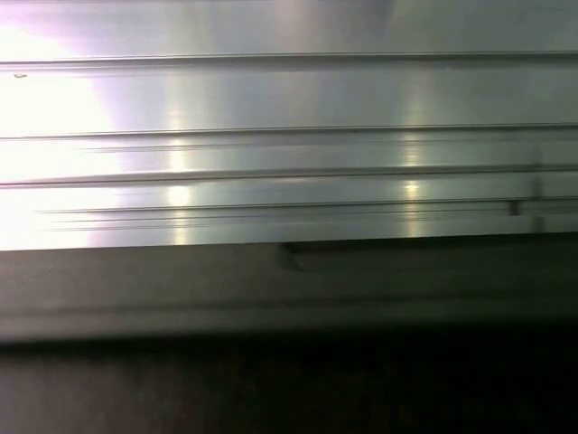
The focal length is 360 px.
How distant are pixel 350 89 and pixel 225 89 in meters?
0.070

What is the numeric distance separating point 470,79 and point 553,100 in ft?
0.172

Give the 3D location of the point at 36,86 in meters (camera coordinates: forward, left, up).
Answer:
(0.194, 0.139, 0.074)

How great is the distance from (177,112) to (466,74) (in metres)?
0.164

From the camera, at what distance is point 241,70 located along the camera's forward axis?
0.640 feet

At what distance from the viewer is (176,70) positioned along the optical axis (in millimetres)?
194

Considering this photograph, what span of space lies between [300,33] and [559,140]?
0.554 ft

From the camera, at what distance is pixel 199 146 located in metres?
0.204

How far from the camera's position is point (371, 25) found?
19.2 centimetres

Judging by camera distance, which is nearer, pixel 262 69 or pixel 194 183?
pixel 262 69

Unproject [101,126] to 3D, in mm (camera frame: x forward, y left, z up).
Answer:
(197, 104, 53)

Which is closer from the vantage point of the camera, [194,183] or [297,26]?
[297,26]

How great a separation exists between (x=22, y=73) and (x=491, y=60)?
0.856ft

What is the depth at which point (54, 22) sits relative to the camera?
188 millimetres

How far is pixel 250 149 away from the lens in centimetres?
20.5

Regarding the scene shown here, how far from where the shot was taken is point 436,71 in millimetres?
199

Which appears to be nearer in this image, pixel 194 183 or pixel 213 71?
pixel 213 71

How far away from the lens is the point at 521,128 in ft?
0.698

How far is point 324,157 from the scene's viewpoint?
0.213m

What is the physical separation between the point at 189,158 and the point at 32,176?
9.3cm

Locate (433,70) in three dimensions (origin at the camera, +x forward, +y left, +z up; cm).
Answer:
(19.9, -8.1, 8.5)
